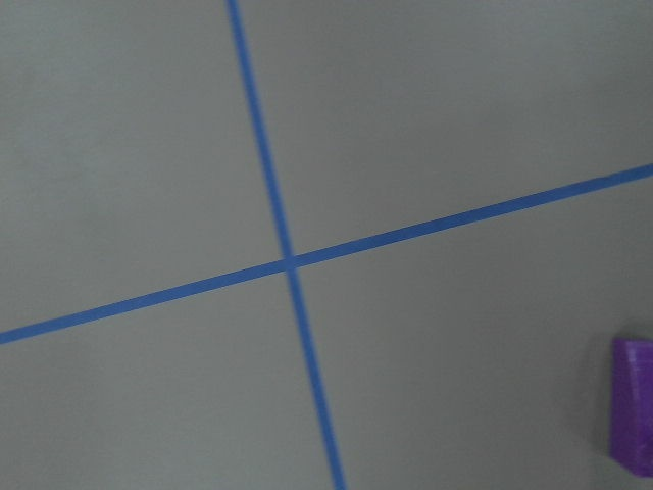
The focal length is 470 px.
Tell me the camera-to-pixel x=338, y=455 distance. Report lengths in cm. 39.1
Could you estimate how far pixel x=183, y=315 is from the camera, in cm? 40.5
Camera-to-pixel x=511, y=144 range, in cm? 39.5
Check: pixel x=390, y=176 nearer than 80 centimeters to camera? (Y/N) Y
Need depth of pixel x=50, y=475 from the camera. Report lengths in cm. 40.5
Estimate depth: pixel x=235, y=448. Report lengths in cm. 39.7
